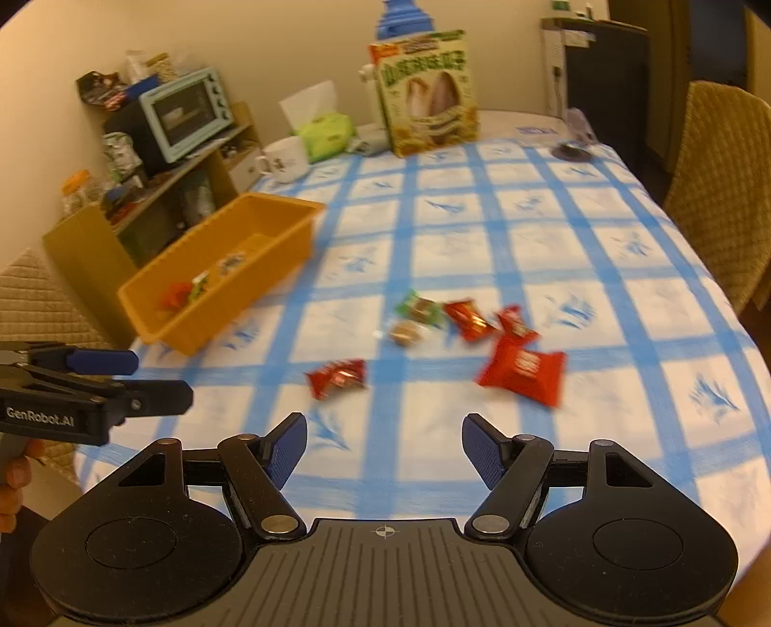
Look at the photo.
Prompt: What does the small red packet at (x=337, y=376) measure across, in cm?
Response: Somewhere near 2.6 centimeters.

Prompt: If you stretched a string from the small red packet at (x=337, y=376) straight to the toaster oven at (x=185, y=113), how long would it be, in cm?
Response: They're about 134.1 centimeters apart.

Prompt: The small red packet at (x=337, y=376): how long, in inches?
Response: My estimate is 2.0 inches.

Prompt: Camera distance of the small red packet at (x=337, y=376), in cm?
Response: Around 30.5 centimeters.

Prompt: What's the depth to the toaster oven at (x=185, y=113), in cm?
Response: The depth is 102.6 centimeters.

